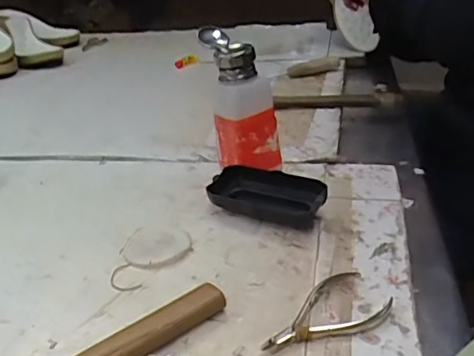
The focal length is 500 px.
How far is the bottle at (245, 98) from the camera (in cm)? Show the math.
Edge pixels: (220, 29), (244, 165)
Physical span ≈ 14.3 cm
Span in the image = √((244 − 220)² + (165 − 29)²) = 138 px
Distance from the camera = focal length × physical span / span in the image = 500 × 14.3 / 138 = 51.8 cm
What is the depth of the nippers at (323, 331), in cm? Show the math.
Edge pixels: (264, 342), (388, 316)
Physical span ≈ 8.8 cm
Span in the image = √((388 − 264)² + (342 − 316)²) = 127 px
Distance from the camera = focal length × physical span / span in the image = 500 × 8.8 / 127 = 34.6 cm
